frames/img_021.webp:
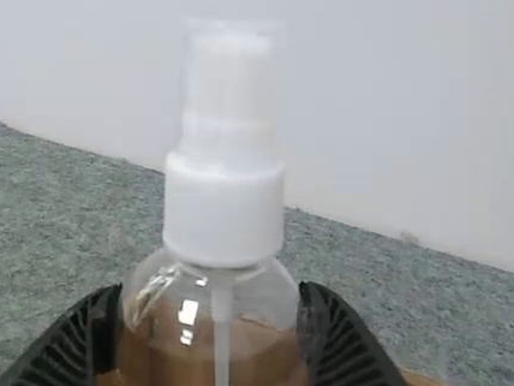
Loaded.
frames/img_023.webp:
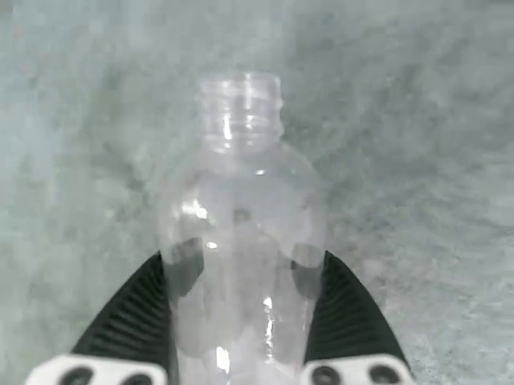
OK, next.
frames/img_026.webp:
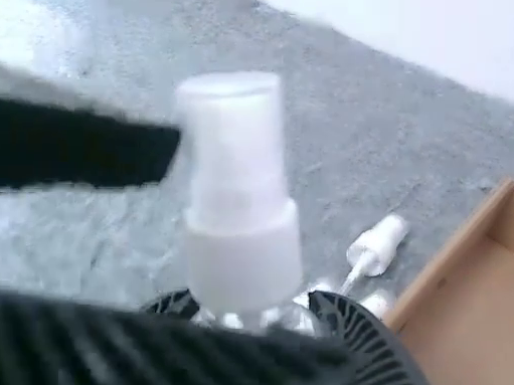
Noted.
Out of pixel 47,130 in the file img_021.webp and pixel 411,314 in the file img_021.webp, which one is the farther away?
pixel 47,130 in the file img_021.webp
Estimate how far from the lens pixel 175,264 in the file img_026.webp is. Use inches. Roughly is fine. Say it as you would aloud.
eleven inches
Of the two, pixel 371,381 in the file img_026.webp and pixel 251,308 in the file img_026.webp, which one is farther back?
pixel 251,308 in the file img_026.webp
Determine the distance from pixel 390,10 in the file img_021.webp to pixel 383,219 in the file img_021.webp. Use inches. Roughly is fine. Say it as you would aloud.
five inches
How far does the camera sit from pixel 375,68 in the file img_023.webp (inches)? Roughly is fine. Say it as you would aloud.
five inches
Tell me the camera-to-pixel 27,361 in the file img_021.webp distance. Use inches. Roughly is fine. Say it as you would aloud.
four inches
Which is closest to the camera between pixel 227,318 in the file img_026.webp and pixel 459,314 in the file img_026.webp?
pixel 227,318 in the file img_026.webp
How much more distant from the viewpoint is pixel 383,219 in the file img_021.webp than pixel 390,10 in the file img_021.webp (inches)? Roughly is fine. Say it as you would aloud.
two inches
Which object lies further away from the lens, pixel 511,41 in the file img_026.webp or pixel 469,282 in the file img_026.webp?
pixel 511,41 in the file img_026.webp
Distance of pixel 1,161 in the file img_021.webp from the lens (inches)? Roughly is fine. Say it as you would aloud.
thirteen inches
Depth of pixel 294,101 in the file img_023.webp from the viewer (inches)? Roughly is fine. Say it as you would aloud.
five inches
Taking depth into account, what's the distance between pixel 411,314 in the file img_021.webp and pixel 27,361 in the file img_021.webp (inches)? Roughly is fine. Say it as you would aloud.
eight inches
